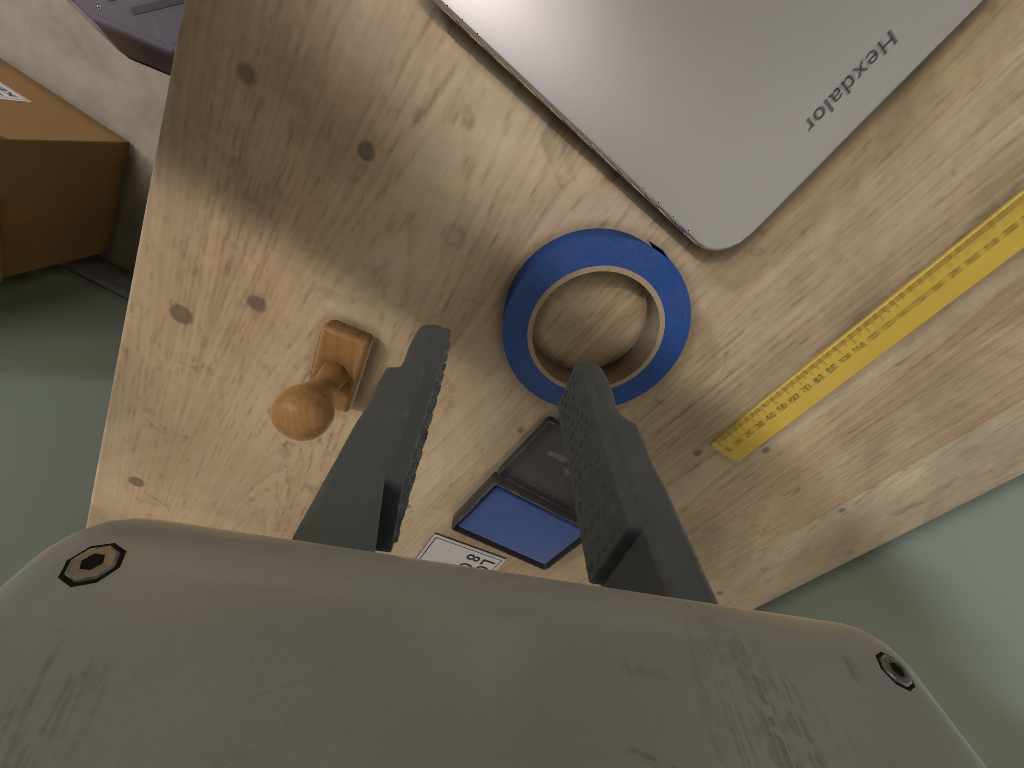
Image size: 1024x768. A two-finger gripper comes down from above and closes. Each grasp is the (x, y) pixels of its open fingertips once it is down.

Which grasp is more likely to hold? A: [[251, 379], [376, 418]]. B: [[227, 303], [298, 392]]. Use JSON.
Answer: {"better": "A", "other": "finger_hits_object"}

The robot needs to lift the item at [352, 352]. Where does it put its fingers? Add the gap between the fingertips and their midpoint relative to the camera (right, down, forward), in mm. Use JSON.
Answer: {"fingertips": [[270, 379], [360, 413]], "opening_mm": 53, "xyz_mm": [-116, 8, 224]}

